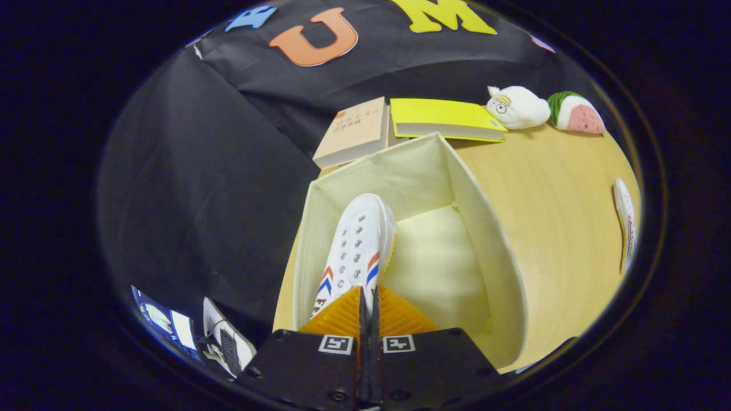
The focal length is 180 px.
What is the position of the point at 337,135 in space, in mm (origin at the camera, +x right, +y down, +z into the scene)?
(-80, -206, 410)

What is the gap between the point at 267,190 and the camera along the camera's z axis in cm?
73.3

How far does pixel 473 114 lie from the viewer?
0.344 metres

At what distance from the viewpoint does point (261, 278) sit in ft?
2.251

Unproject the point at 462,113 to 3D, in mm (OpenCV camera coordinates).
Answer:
(221, -265, 345)

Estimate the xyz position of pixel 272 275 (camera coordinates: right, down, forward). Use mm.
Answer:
(-473, 362, 736)

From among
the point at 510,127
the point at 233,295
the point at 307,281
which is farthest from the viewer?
the point at 233,295

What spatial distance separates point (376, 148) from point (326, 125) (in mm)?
519

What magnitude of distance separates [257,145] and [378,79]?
23.76 inches

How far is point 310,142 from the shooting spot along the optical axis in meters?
0.826

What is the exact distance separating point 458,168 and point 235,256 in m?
0.841

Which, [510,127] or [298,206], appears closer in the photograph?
[510,127]

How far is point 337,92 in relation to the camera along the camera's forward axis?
0.578 metres

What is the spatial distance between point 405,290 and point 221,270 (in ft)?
2.464

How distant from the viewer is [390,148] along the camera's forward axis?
22.3cm

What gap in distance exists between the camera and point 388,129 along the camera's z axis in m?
0.378

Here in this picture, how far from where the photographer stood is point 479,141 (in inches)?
14.24

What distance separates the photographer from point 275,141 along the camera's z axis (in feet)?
2.432

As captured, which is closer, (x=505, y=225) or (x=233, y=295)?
(x=505, y=225)

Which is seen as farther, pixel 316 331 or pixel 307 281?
pixel 307 281

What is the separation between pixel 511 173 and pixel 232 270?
1.002m

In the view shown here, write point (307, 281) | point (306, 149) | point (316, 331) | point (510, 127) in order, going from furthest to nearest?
point (306, 149), point (510, 127), point (307, 281), point (316, 331)

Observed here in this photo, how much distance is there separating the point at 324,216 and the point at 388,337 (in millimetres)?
214
